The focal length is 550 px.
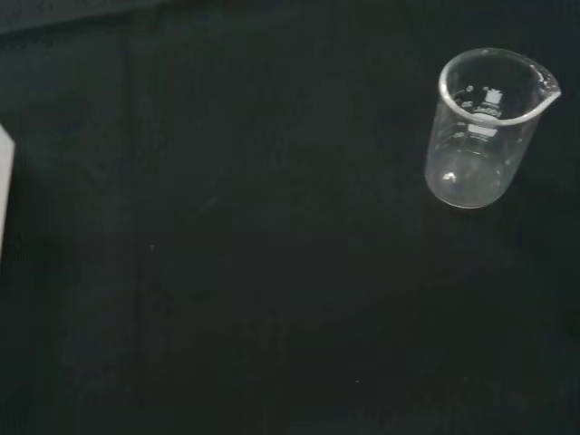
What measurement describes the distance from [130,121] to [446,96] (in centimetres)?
21.7

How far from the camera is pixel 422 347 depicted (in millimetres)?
286

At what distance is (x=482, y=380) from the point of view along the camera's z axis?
0.276m

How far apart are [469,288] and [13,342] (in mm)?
248

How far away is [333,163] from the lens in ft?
1.165

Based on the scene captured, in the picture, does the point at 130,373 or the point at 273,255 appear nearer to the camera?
the point at 130,373

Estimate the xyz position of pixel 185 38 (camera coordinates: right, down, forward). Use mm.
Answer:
(-83, -139, 429)

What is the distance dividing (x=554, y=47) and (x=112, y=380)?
0.366m

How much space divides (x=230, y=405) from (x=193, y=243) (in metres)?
0.098

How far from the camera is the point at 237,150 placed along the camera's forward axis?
0.365 metres

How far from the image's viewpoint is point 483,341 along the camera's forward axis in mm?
286

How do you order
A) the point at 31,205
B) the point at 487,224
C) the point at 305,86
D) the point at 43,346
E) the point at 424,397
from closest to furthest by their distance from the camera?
the point at 424,397 → the point at 43,346 → the point at 487,224 → the point at 31,205 → the point at 305,86

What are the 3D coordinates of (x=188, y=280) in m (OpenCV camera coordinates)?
(-0.059, 0.035, 0.315)

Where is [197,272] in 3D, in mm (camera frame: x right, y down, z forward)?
(-55, 31, 317)

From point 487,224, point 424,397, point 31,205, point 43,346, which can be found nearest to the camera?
point 424,397

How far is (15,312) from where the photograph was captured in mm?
310

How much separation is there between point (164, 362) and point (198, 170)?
126mm

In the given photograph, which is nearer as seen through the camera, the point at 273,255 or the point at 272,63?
the point at 273,255

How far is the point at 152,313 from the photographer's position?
305mm

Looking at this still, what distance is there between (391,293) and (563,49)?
234 mm

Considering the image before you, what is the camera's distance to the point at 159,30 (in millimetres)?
436

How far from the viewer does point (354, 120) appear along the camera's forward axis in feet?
1.228

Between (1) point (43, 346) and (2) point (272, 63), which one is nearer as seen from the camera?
(1) point (43, 346)
